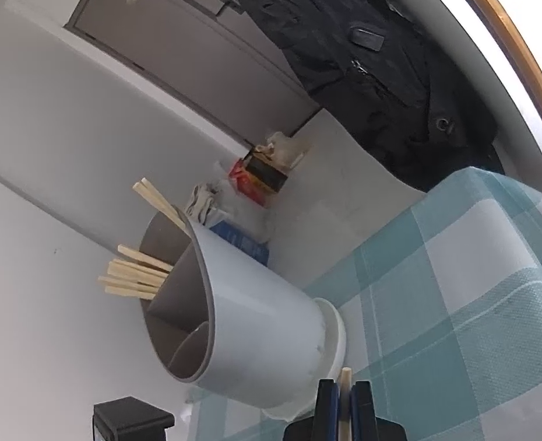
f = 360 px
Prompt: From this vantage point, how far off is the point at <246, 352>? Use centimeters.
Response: 22.6 centimeters or so.

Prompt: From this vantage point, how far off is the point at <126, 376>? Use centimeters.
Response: 110.3 centimeters or so.

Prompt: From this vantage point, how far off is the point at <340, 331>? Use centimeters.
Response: 26.4 centimeters or so.

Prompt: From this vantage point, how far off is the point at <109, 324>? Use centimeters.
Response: 119.2 centimeters or so.

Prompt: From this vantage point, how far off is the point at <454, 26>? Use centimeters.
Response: 22.9 centimeters or so.

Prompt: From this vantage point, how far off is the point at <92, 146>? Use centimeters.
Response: 173.2 centimeters or so.

